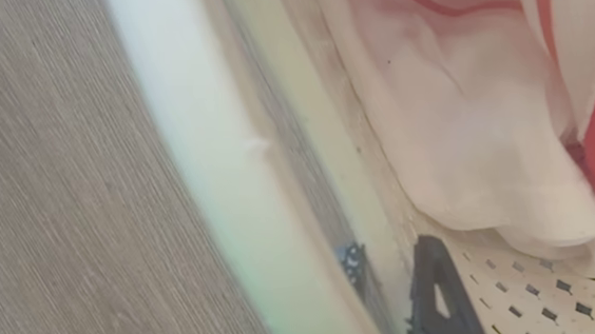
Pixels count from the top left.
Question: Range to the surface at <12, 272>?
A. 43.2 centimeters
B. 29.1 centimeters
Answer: A.

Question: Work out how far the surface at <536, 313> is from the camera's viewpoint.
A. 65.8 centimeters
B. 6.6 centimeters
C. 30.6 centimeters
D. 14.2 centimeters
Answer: D.

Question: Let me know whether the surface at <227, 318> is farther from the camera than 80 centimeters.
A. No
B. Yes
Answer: A.

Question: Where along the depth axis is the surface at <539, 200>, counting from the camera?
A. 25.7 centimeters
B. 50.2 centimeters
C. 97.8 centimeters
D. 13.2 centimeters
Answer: D.

